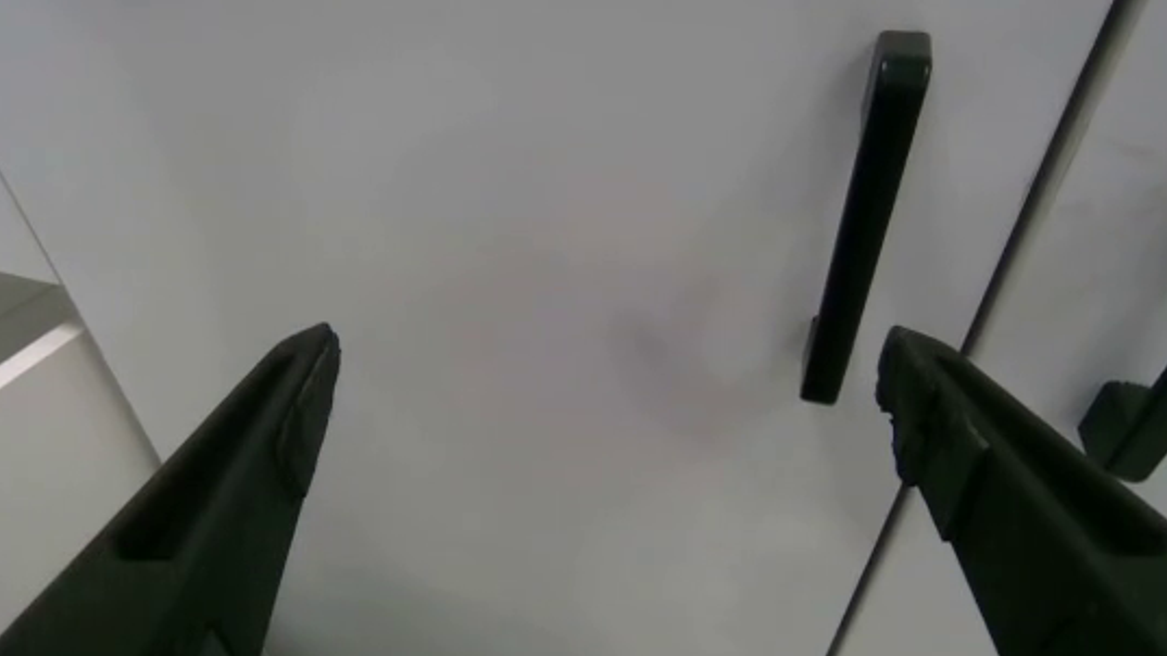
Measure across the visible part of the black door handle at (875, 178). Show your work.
True size ≈ 10.0 cm
Endpoints: (825, 402), (908, 34)
Apparent size = √((908 - 825)² + (402 - 34)²) = 377 px
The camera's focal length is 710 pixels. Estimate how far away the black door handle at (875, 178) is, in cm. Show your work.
Distance from the camera = focal length × true size / apparent size = 710 × 10.0 / 377 = 18.8 cm
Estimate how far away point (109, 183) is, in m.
0.28
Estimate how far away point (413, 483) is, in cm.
33.8
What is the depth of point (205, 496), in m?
0.09
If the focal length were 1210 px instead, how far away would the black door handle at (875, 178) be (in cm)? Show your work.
Distance from the camera = focal length × true size / apparent size = 1210 × 10.0 / 377 = 32.1 cm
